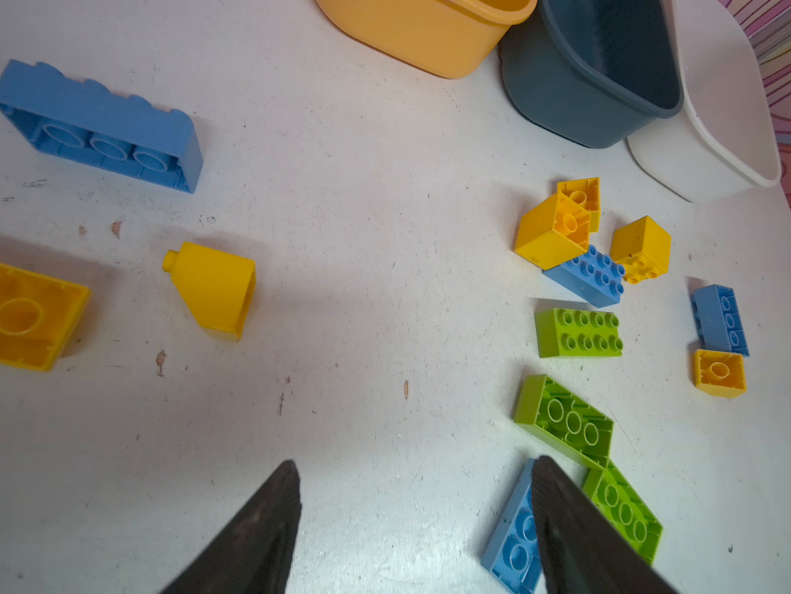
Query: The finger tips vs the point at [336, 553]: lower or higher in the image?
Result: higher
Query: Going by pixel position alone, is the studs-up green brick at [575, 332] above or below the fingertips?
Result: above
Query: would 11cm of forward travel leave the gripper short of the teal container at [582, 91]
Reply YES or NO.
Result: YES
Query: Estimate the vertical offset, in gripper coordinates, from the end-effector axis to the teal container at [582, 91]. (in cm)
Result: up 10.2
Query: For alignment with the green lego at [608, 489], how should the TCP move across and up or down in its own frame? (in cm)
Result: right 13.8 / down 13.0
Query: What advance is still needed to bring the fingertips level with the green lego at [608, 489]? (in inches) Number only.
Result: 3.4
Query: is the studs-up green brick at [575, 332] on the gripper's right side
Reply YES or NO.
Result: YES
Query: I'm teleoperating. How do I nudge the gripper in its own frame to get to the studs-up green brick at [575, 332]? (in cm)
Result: right 11.9 / down 4.3 / forward 13.7
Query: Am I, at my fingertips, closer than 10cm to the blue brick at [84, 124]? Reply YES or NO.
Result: NO
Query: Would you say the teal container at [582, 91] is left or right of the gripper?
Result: right
